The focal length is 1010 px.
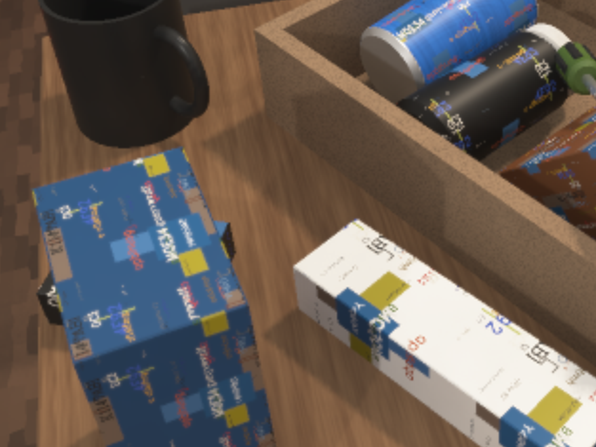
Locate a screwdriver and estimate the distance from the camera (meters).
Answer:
[579, 69], 0.602 meters

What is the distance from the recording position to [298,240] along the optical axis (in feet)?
2.086

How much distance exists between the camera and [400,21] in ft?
2.202

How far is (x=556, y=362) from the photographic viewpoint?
506mm

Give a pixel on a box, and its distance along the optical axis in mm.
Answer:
(166, 356), 389 mm

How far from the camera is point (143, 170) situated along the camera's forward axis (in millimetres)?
443

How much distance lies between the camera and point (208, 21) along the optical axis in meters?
0.812

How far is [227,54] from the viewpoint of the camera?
0.780 m

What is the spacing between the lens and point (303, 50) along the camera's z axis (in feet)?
2.128

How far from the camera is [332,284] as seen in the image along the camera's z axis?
1.830ft
